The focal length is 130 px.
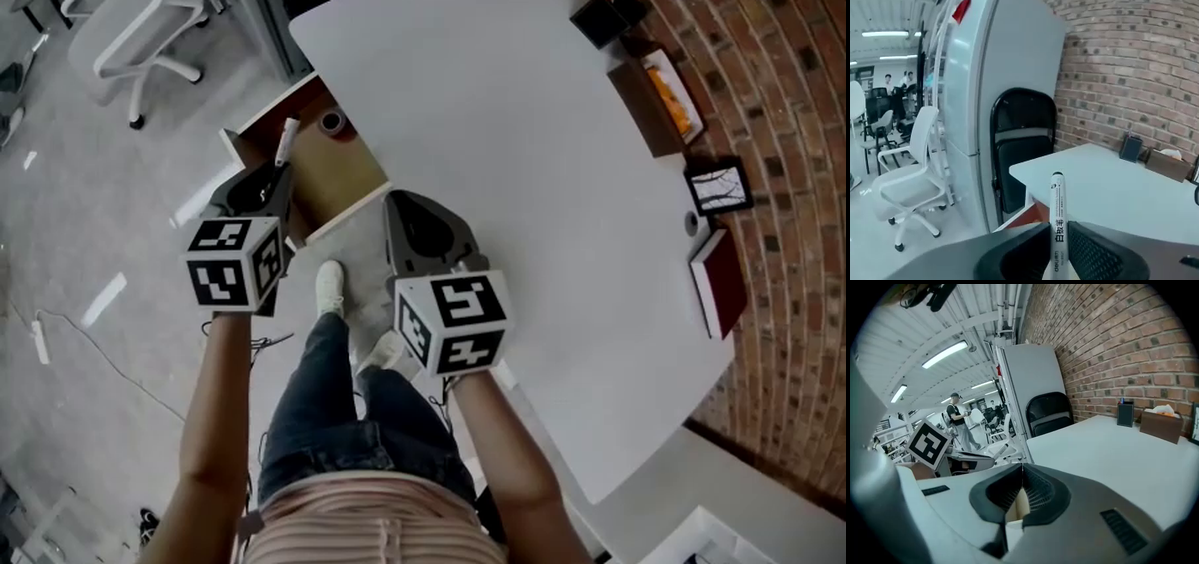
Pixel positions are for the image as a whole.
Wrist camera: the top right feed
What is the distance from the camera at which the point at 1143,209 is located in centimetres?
19.7

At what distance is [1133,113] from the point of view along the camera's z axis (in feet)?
1.770

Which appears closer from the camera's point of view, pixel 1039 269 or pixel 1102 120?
pixel 1039 269

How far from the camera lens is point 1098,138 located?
0.705 metres

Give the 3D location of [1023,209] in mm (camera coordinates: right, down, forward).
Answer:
(-12, 234, 408)

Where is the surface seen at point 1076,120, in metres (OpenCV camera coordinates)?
(0.337, -0.135, 0.807)

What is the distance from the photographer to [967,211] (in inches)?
32.67

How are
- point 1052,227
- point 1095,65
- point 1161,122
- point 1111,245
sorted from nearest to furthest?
point 1111,245
point 1052,227
point 1161,122
point 1095,65

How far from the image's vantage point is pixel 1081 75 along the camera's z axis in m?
0.756

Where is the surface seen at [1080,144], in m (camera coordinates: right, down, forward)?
(0.365, 0.027, 0.802)

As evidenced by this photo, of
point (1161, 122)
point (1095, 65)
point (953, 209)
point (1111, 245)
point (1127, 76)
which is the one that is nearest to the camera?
point (1111, 245)

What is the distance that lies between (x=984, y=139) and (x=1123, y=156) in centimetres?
66.3

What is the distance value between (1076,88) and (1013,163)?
620mm

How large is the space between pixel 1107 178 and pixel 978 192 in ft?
1.938

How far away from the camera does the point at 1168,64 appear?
364 mm

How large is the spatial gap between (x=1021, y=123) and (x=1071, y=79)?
1.623ft

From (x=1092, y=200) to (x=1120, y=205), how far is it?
73 millimetres

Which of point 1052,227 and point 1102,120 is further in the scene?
point 1102,120

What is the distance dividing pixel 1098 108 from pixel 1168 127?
16.37 inches

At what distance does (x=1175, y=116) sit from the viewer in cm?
36.9

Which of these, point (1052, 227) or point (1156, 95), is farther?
point (1156, 95)

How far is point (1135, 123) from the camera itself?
0.533 meters

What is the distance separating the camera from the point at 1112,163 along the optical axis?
0.457 metres
